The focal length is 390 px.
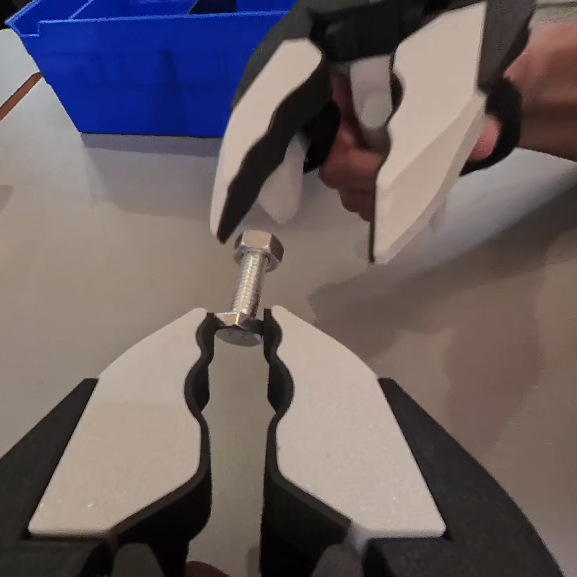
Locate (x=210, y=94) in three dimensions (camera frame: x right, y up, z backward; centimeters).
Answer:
(-7.2, 16.4, -36.5)

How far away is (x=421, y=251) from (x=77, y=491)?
272mm

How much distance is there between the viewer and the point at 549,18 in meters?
2.291

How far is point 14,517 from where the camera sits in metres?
0.054

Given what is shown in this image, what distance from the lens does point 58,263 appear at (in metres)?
0.299

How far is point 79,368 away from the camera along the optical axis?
0.237 m

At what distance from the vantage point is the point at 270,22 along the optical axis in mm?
310

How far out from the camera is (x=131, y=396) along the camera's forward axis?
0.083m

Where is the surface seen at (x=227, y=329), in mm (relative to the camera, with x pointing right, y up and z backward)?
(-21, -15, -128)

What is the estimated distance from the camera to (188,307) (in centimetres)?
26.8

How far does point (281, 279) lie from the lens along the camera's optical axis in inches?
11.07

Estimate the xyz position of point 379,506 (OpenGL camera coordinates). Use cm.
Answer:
(1.5, -3.7, -6.4)

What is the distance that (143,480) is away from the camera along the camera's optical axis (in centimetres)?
6.3
